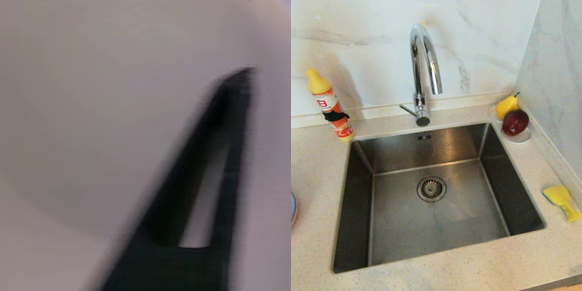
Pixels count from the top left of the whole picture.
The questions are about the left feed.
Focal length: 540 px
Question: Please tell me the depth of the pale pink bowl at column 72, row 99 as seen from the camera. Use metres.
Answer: ~0.182 m

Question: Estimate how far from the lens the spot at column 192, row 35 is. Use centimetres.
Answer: ~16.6 cm

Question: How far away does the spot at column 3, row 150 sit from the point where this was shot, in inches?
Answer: ~7.3 in

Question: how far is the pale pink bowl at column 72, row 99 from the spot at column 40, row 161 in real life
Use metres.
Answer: ~0.023 m

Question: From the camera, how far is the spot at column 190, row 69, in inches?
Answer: ~6.7 in

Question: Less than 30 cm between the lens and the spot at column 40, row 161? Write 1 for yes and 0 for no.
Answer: 1

